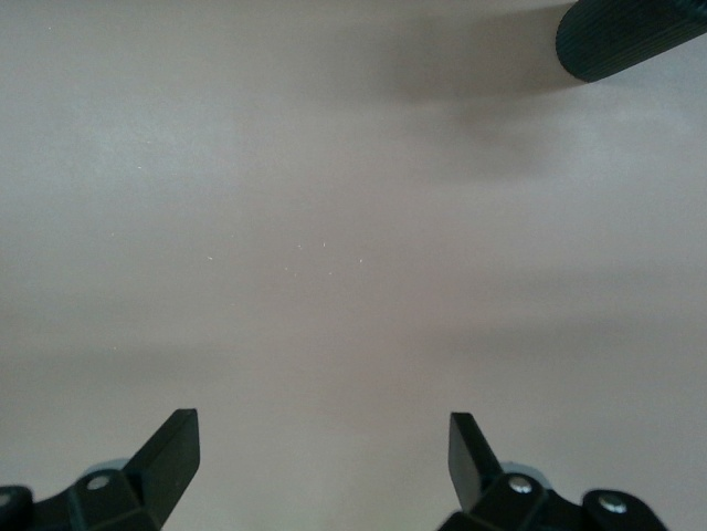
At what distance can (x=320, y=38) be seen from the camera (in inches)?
20.26

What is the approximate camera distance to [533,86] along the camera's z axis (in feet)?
1.722

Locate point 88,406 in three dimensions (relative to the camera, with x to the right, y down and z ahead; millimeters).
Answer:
(-381, 198, 604)

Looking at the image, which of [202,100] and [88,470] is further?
[88,470]

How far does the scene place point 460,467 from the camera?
5.28 inches

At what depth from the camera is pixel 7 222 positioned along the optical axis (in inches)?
21.85

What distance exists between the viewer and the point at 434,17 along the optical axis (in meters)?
0.510

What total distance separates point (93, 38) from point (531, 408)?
2.458 feet

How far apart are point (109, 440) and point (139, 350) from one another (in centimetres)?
15.1

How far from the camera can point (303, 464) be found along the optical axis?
62.0cm

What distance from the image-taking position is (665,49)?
0.412m

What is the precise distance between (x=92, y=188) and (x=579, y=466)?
2.557ft

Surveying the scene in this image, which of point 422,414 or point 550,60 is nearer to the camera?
point 550,60

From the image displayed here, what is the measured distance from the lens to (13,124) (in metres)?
0.532

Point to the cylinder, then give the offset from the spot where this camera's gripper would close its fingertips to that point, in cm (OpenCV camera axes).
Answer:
(630, 39), offset (27.2, -27.7, 24.0)

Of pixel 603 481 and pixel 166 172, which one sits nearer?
pixel 166 172

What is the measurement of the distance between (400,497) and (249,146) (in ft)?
1.774

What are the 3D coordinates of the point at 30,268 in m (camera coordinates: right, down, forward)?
(-0.436, 0.001, 0.566)
